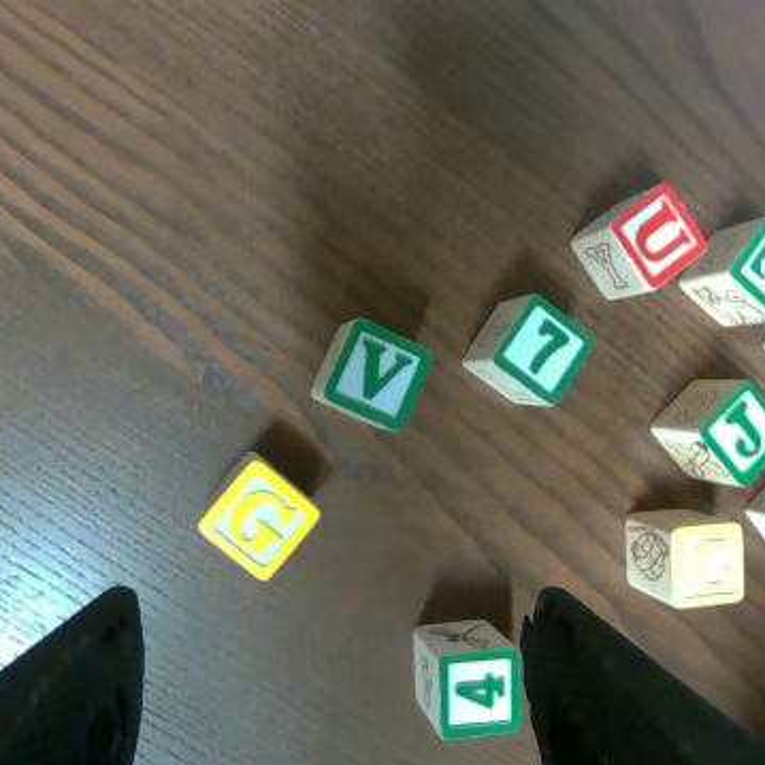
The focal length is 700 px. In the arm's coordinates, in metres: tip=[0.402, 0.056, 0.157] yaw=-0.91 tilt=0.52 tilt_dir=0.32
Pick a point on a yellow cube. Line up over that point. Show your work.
Yellow cube: at (261, 521)
Going straight down, the gripper lands at: (247, 497)
Offset right in the image ~ 0.004 m
Offset up in the image ~ -0.007 m
Image right, in the arm's axes = (cos(yaw), sin(yaw)) = (cos(-0.91), sin(-0.91)) = (0.614, -0.790)
Image up, in the arm's axes = (-sin(yaw), cos(yaw)) = (0.790, 0.614)
Move = offset right * image right + offset up * image up = 0.004 * (0.614, -0.790) + (-0.007) * (0.790, 0.614) = (-0.003, -0.007) m
New position = tip + move = (0.402, 0.056) + (-0.003, -0.007) = (0.399, 0.049) m
Length of the move = sqrt((-0.003)**2 + (-0.007)**2) = 0.008 m
Lined up already (within 0.02 m)? 0.008 < 0.02, so yes
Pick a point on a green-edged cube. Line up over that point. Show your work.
Green-edged cube: at (529, 350)
Going straight down, the gripper lands at: (247, 497)
Offset right in the image ~ 0.098 m
Offset up in the image ~ 0.050 m
Image right, in the arm's axes = (cos(yaw), sin(yaw)) = (cos(-0.91), sin(-0.91)) = (0.614, -0.790)
Image up, in the arm's axes = (-sin(yaw), cos(yaw)) = (0.790, 0.614)
Move = offset right * image right + offset up * image up = 0.098 * (0.614, -0.790) + 0.050 * (0.790, 0.614) = (0.100, -0.047) m
New position = tip + move = (0.402, 0.056) + (0.100, -0.047) = (0.502, 0.009) m
Length of the move = sqrt(0.100**2 + (-0.047)**2) = 0.110 m
Lined up already (within 0.02 m)? 0.110 >= 0.02, so no
